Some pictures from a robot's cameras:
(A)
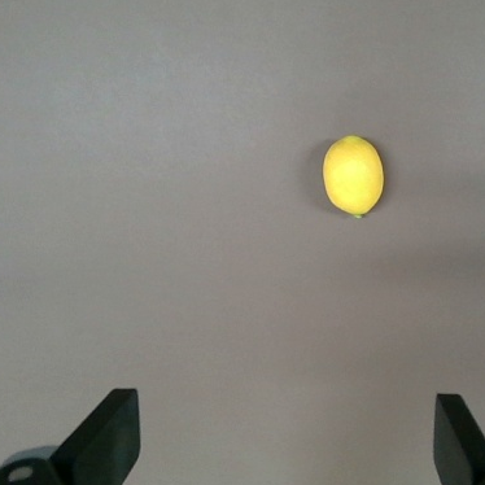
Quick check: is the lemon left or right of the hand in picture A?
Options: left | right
right
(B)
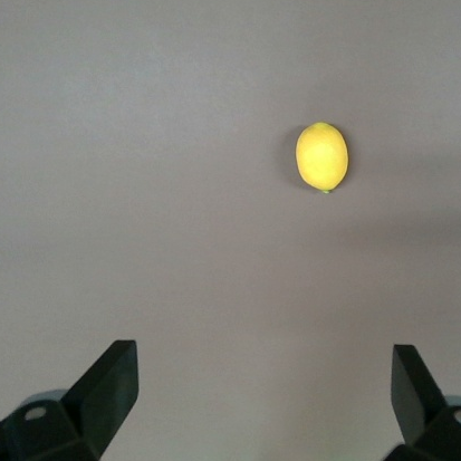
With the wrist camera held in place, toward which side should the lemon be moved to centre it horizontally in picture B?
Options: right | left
left
